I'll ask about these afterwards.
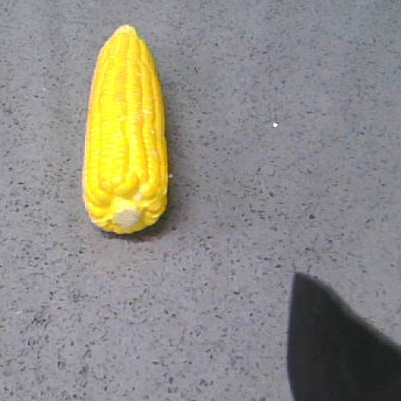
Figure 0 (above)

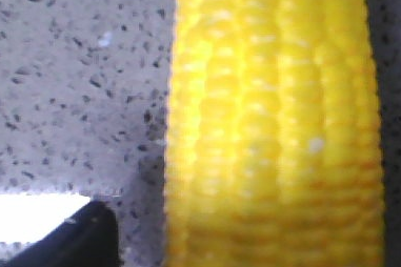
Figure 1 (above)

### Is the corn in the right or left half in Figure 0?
Left.

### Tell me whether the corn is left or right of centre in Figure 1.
Right.

